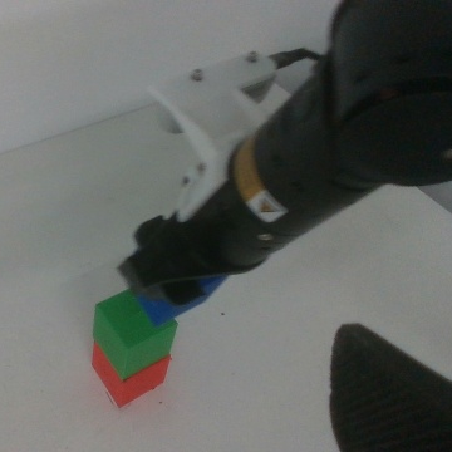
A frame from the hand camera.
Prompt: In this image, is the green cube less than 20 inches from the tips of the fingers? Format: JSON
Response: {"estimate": true}

